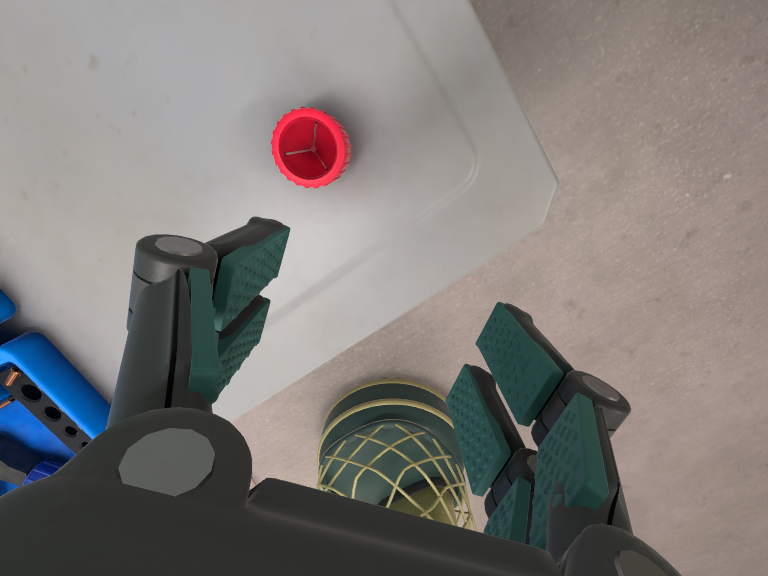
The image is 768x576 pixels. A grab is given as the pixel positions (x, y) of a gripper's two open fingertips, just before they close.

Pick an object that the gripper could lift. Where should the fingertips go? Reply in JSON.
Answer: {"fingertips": [[312, 94], [319, 198]]}

